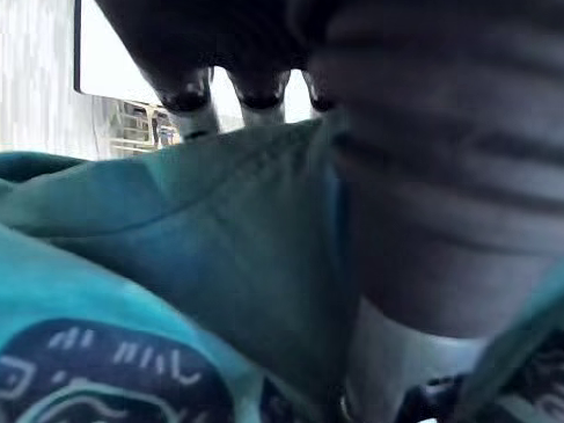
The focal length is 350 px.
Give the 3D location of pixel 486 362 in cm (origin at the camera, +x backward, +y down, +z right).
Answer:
(-8.0, 3.8, 5.2)

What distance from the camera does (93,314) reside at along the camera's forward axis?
3.70 inches

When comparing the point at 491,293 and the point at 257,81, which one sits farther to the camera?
the point at 257,81

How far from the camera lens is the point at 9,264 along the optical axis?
9.7 centimetres

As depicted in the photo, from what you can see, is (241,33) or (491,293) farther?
(241,33)

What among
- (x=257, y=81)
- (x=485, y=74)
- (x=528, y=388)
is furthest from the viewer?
(x=257, y=81)

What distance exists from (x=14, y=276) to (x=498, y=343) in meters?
0.12

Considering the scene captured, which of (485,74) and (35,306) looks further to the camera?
(35,306)

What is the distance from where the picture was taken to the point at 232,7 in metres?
0.08

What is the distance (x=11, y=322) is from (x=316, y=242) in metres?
0.08

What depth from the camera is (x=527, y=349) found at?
8.1 cm

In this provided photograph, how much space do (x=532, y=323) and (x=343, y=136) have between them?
6.9cm

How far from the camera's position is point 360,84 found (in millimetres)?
59

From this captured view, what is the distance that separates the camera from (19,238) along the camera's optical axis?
10.5 centimetres

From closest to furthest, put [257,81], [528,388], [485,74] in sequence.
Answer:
1. [485,74]
2. [528,388]
3. [257,81]

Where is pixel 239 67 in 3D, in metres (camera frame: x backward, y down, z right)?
(-0.100, -0.038, -0.011)

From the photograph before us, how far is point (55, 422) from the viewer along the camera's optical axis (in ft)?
0.25

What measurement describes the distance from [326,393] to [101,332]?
0.200 ft

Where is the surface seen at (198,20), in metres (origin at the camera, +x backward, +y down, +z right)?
(-0.083, -0.041, -0.018)

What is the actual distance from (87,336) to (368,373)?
71 mm

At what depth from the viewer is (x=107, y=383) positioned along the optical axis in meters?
0.08

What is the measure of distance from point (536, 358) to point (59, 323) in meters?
0.12

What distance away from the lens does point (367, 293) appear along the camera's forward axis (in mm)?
75
